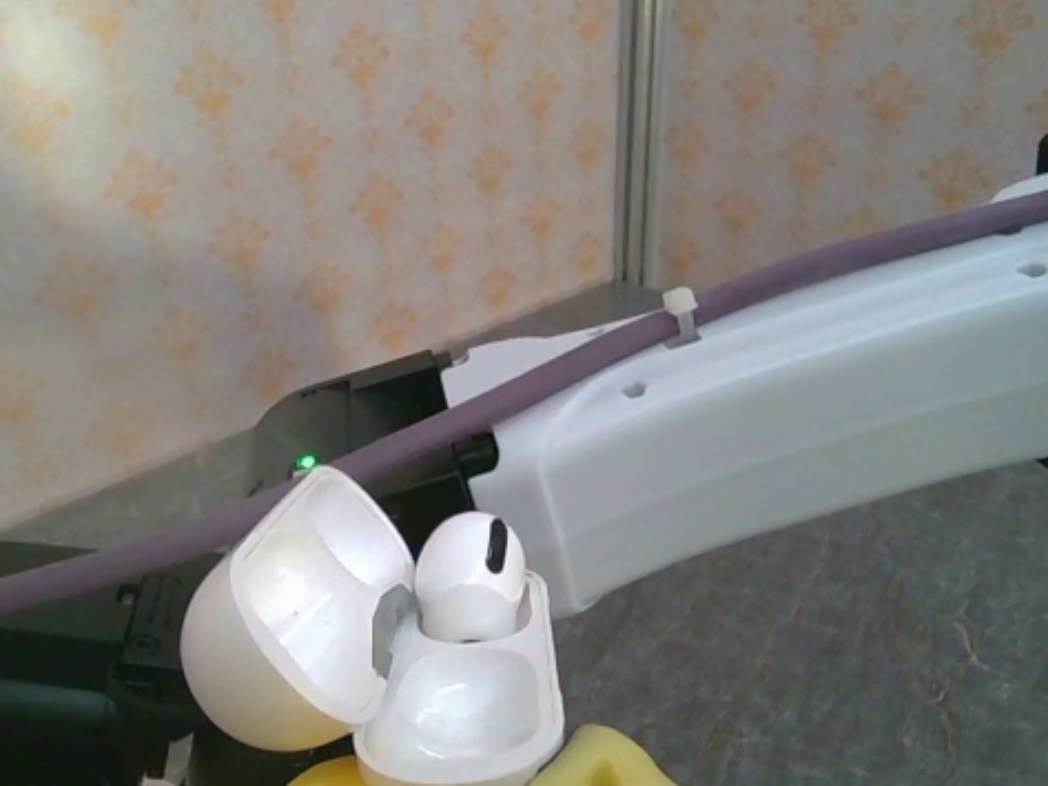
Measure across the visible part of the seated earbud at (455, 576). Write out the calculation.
Real size: about 1.4 cm
Opposite edges: (415, 576), (526, 576)
Apparent size = 526 - 415 = 111 px
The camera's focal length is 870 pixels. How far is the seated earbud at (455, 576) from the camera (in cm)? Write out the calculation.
Distance from the camera = focal length * real size / apparent size = 870 * 1.4 / 111 = 11.0 cm
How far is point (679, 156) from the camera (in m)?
0.962
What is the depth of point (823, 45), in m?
0.798
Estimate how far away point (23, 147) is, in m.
0.603
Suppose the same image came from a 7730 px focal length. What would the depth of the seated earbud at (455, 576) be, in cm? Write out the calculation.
Distance from the camera = focal length * real size / apparent size = 7730 * 1.4 / 111 = 97.5 cm
